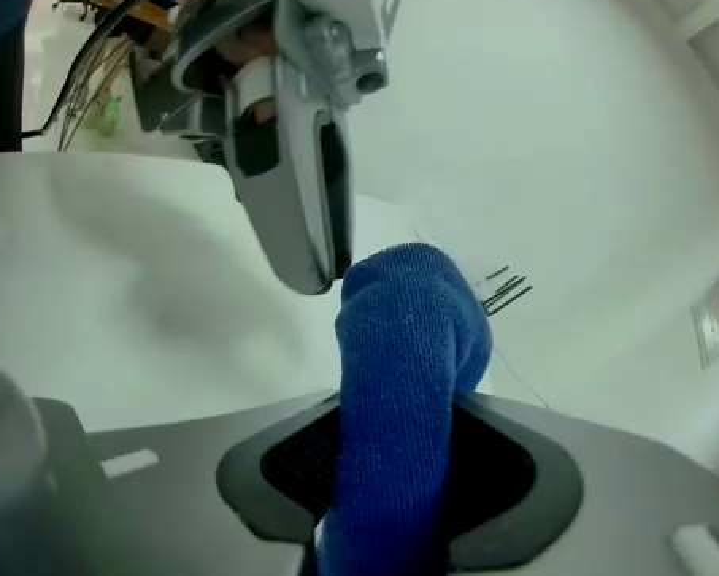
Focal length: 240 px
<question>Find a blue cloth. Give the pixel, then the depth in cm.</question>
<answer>(403, 384), 8.2 centimetres</answer>
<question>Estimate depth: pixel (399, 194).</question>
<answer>98.9 centimetres.</answer>
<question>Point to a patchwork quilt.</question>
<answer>I can't spot any patchwork quilt.</answer>
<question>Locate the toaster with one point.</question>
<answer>The camera can't see the toaster from here.</answer>
